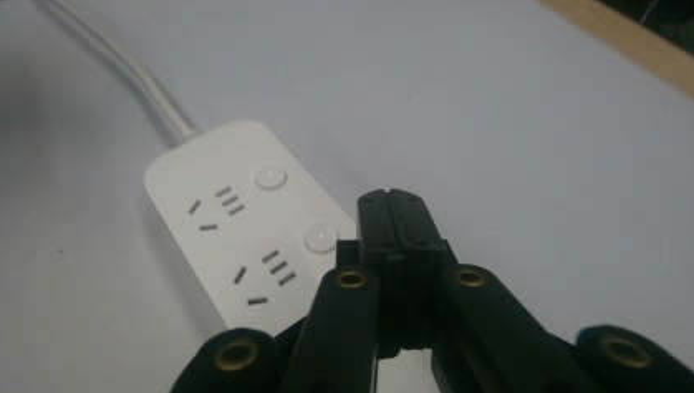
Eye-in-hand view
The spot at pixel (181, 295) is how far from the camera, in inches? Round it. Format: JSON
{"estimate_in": 7}

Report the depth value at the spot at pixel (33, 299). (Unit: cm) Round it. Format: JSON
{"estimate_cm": 17}

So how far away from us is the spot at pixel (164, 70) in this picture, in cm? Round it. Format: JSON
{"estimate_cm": 27}

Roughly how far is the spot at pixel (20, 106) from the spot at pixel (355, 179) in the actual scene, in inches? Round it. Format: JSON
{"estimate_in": 9}

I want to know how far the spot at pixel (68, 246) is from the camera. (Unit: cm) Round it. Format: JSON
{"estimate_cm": 18}

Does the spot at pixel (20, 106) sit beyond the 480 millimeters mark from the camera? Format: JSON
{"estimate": false}

